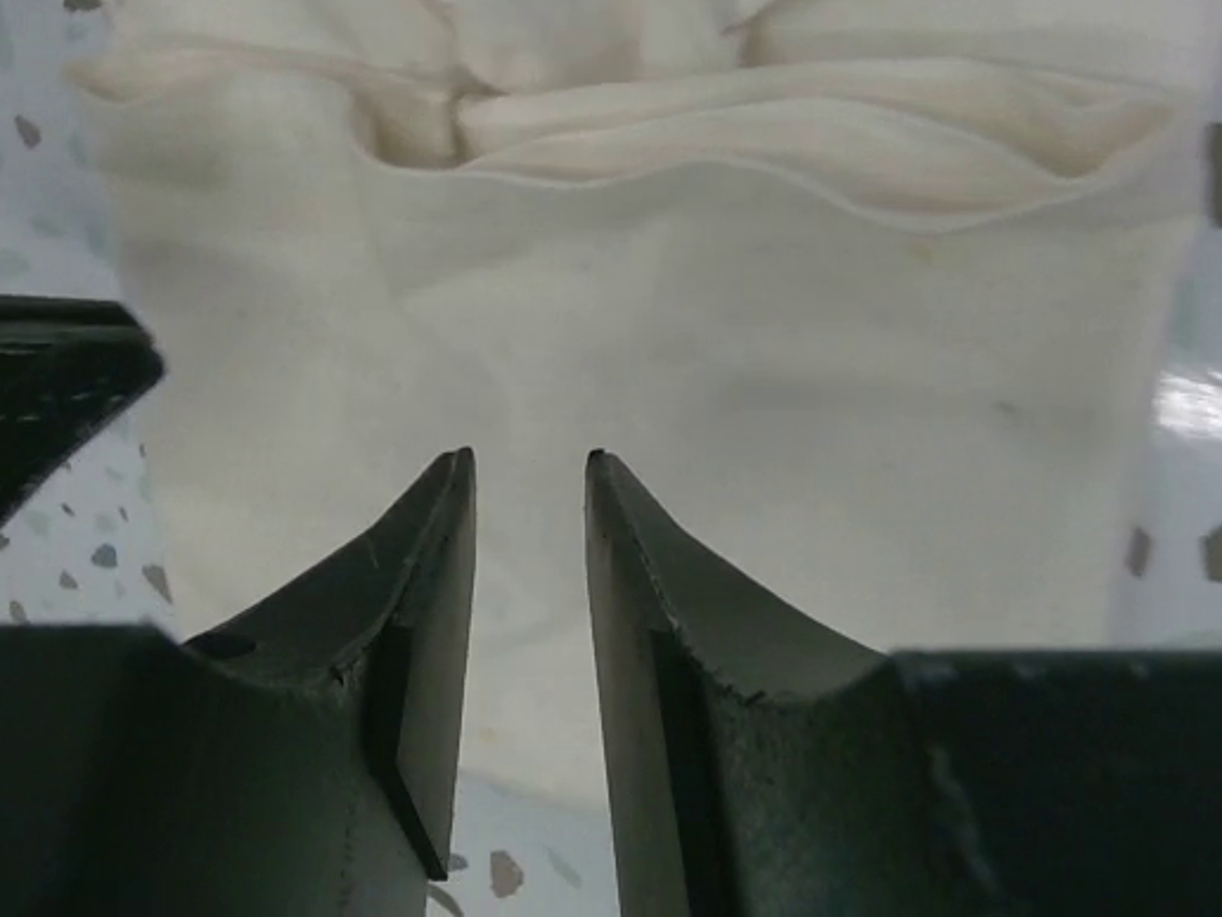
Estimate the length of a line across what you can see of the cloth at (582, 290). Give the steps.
Actual size ≈ 26.1 cm
Edges: (133, 290), (1171, 290)
Size in the image = 1171 - 133 = 1038 px
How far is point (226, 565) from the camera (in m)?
0.301
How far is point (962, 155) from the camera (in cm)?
17.4
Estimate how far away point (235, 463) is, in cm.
28.4
